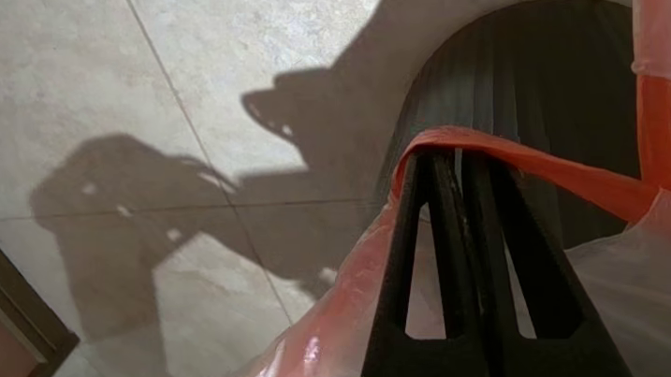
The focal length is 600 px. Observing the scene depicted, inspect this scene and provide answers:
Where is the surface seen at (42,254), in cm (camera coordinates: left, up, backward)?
(30.5, -7.0, -68.1)

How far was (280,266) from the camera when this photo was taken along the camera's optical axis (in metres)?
0.562

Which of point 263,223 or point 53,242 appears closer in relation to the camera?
point 263,223

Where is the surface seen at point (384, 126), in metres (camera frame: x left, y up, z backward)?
(-0.036, 0.044, -0.429)

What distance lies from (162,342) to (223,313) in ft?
0.392

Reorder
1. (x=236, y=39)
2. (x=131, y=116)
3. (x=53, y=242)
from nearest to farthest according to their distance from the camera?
1. (x=236, y=39)
2. (x=131, y=116)
3. (x=53, y=242)

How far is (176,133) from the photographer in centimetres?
49.8

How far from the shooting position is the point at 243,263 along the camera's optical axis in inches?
22.71

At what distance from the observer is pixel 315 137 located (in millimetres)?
454

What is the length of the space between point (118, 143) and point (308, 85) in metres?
0.194

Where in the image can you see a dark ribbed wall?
(532, 72)

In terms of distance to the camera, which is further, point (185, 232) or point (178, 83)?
point (185, 232)

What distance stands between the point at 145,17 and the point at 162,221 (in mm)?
204

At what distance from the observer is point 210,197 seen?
0.534m

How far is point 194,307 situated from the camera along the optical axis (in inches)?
25.58

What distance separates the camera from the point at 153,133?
0.507 m

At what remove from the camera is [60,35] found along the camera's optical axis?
18.67 inches

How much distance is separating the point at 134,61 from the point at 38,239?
0.959ft
